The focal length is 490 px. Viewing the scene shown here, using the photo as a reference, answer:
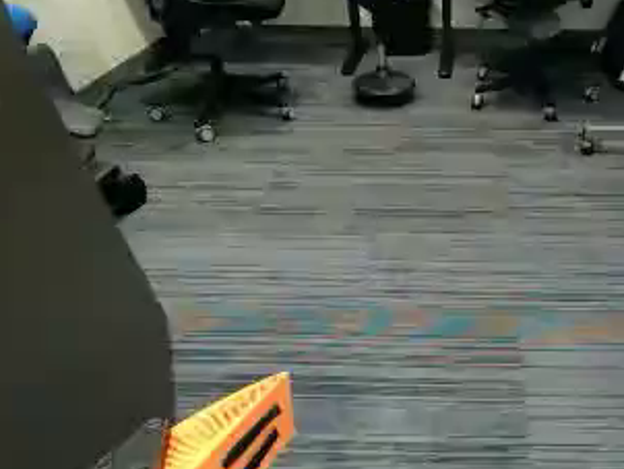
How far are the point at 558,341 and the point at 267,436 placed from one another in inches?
46.66

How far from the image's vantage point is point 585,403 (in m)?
1.00

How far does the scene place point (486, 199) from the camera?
1.72 m

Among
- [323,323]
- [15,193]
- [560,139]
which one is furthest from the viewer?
[560,139]

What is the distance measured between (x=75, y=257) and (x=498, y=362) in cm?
90.9

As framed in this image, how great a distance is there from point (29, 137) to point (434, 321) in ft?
3.02

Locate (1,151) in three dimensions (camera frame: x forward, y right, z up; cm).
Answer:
(87.7, -42.9, 11.5)

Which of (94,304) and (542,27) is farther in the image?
(542,27)

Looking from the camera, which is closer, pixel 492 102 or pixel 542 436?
pixel 542 436

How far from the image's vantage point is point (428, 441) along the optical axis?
103.2 centimetres

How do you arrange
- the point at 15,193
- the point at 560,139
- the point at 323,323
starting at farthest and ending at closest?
1. the point at 560,139
2. the point at 323,323
3. the point at 15,193

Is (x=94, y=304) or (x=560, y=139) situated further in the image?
(x=560, y=139)

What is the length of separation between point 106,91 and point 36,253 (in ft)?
7.50

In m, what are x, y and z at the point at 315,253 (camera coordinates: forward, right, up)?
(1.642, 0.016, -0.059)

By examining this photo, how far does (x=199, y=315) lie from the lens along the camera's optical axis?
1.50 meters

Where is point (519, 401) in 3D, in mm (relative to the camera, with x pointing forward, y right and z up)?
(1049, 472, -391)

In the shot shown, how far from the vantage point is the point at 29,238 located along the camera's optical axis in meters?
0.88

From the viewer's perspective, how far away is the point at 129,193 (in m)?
1.97

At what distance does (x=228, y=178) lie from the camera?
211.3 centimetres

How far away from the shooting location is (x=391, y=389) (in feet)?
3.82

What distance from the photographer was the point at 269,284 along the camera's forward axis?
5.116 ft

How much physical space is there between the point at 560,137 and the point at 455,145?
1.563 feet

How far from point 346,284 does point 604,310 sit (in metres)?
0.76
